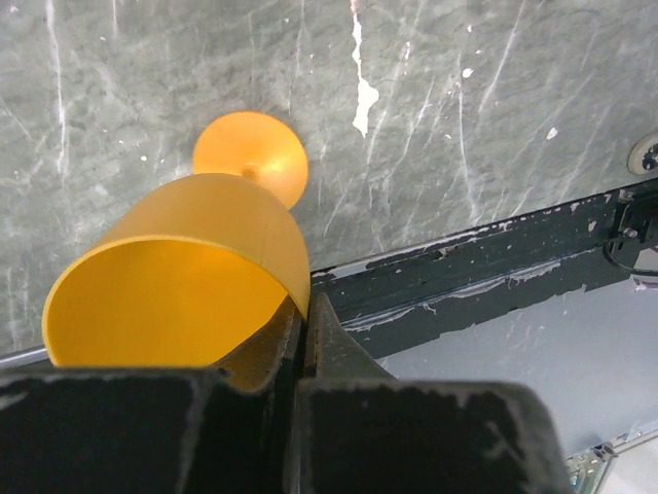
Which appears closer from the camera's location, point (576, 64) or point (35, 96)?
point (35, 96)

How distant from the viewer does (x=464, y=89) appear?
0.298m

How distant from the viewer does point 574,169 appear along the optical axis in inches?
14.48

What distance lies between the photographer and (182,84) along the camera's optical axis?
0.241 metres

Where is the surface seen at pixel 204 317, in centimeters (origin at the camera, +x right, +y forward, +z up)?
(-5.4, 17.7, -3.0)

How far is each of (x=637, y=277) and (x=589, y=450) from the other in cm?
38.4

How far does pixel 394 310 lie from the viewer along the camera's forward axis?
37.8 centimetres

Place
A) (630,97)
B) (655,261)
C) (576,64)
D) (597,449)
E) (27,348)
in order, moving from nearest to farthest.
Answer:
1. (27,348)
2. (576,64)
3. (630,97)
4. (655,261)
5. (597,449)

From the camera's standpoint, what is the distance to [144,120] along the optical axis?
0.245 m

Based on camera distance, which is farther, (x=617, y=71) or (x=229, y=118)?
(x=617, y=71)

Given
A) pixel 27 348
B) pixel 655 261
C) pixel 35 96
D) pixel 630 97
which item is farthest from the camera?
pixel 655 261

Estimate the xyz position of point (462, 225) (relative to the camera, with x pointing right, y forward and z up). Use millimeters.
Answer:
(120, 360, 21)

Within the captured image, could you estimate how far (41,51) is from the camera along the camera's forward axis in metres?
0.214

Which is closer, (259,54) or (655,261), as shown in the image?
(259,54)

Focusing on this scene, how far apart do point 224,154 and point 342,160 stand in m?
0.087

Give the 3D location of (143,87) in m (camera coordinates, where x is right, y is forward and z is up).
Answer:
(-0.109, 0.236, 0.096)

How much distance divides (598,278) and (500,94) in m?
0.273

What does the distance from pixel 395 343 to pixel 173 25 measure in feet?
1.047

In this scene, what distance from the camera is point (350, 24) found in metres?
0.253

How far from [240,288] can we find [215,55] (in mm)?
148

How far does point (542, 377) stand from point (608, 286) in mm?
141

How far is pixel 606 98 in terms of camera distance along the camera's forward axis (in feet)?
1.119

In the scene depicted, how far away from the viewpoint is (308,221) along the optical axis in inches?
12.27
